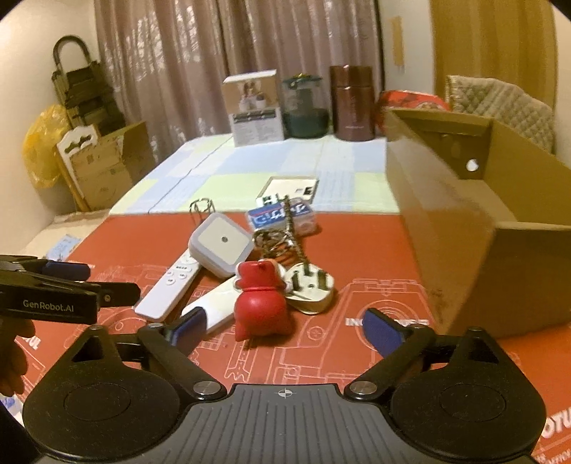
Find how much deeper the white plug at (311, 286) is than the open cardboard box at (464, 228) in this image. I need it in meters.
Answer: 0.102
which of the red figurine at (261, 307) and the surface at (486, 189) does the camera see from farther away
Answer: surface at (486, 189)
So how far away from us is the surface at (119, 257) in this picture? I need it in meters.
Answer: 0.358
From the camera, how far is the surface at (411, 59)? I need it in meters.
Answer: 0.687
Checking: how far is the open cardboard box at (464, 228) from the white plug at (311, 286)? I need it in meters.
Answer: 0.147
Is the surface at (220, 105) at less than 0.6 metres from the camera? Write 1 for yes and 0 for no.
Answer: 0
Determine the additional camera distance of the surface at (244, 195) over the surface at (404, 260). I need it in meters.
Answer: 0.160
